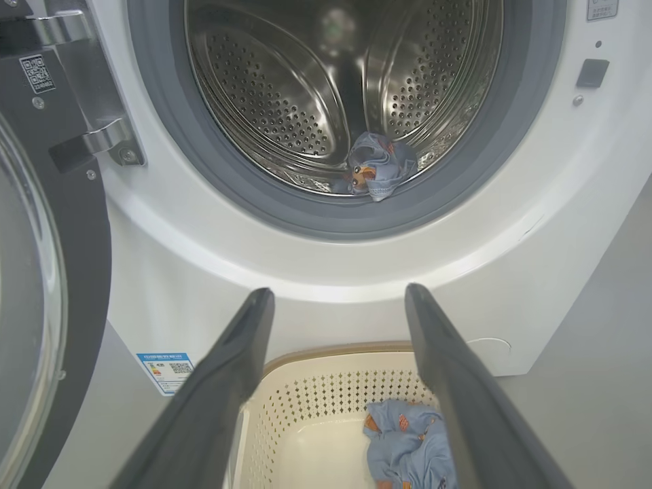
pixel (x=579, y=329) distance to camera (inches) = 24
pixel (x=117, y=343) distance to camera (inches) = 25
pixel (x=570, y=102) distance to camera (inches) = 11
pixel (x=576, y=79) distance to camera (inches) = 10
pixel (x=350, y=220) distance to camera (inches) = 14
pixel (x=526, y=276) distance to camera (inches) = 15
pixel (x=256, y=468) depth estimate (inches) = 15
